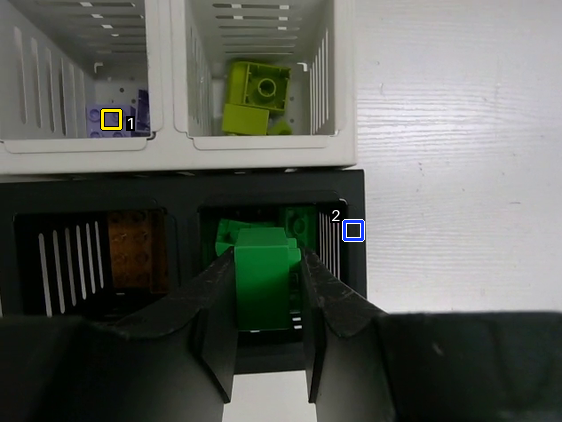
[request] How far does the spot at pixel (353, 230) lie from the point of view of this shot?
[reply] 18.1cm.
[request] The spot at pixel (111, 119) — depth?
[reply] 25.2cm.
